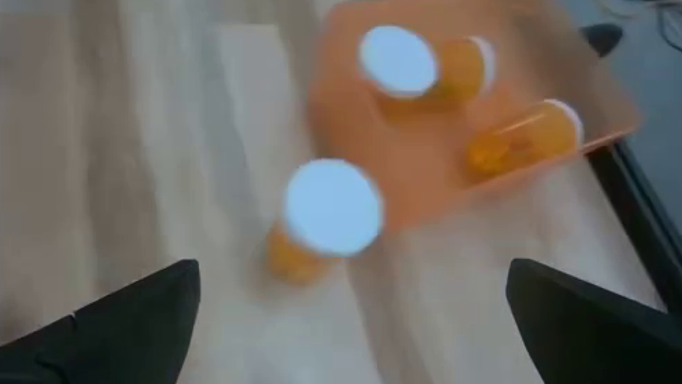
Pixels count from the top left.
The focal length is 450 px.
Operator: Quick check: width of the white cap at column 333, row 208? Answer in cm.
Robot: 4.4 cm, roughly.
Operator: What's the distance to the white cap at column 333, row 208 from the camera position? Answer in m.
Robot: Roughly 0.195 m from the viewpoint.
